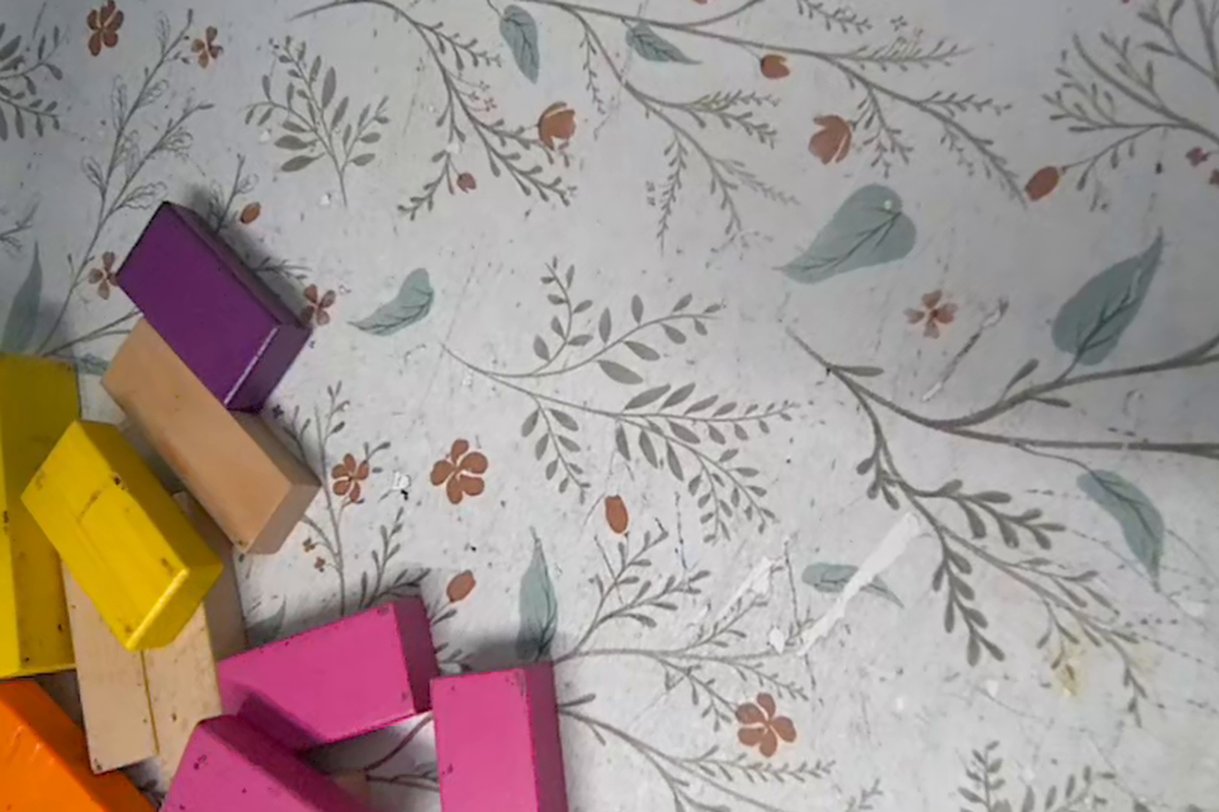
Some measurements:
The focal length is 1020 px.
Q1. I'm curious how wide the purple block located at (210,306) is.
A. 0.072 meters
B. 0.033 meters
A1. B.

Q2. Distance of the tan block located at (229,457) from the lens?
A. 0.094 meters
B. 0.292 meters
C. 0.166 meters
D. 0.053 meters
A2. B.

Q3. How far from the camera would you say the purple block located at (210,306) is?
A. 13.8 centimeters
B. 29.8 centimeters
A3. B.

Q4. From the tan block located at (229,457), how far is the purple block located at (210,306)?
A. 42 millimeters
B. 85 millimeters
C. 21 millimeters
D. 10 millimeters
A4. A.

